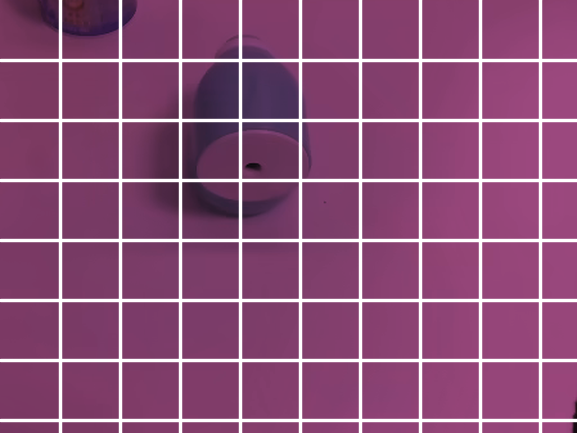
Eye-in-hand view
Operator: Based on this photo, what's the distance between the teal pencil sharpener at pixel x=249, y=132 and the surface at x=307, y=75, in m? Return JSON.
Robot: {"estimate_m": 0.162}
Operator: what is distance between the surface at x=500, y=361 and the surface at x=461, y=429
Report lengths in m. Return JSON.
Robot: {"estimate_m": 0.045}
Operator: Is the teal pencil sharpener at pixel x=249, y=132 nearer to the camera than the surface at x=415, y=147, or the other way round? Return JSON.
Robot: {"estimate": "teal pencil sharpener at pixel x=249, y=132"}
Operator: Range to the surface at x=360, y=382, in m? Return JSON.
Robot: {"estimate_m": 0.394}
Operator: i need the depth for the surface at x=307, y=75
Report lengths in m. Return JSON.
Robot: {"estimate_m": 0.519}
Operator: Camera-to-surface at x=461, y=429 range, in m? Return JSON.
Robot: {"estimate_m": 0.386}
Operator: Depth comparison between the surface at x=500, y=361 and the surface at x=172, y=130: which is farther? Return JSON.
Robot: {"estimate": "surface at x=172, y=130"}
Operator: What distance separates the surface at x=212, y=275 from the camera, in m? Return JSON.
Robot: {"estimate_m": 0.420}
